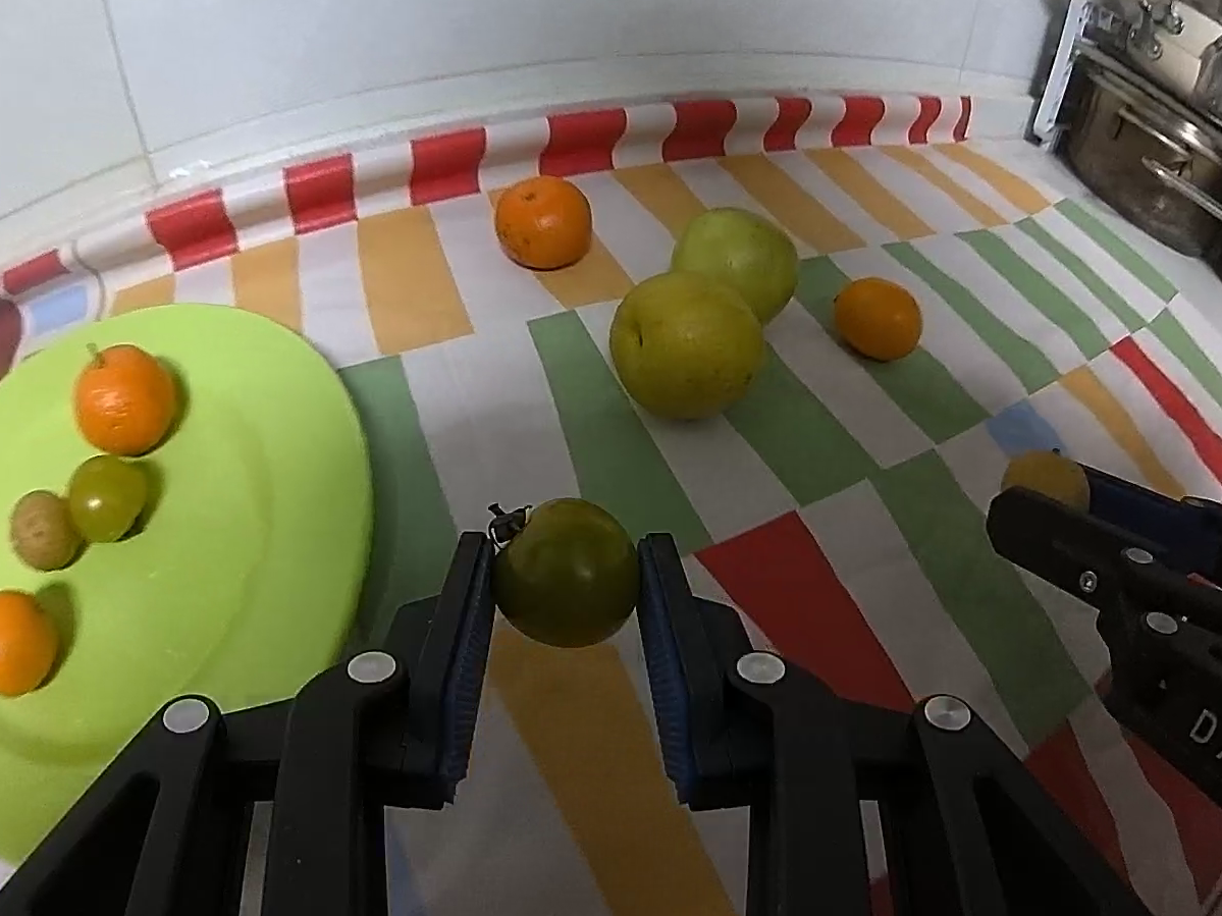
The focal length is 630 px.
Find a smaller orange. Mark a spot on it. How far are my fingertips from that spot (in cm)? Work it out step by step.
Where the fingertips would meet: pixel (562, 555), depth: about 13.1 cm
Smaller orange: pixel (540, 221), depth: about 25.4 cm
Ahead = object depth - fingertip depth = 25.4 - 13.1 = 12.3 cm
Right of the fingertips: about -0.9 cm
Down from the fingertips: about -10.6 cm
Distance = sqrt(ahead^2 + right^2 + down^2) = sqrt(12.3^2 + (-0.9)^2 + (-10.6)^2) = 16.3 cm
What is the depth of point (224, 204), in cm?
26.2
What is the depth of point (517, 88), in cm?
30.6
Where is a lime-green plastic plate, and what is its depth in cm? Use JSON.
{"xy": [228, 598], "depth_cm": 15.8}
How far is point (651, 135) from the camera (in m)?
0.33
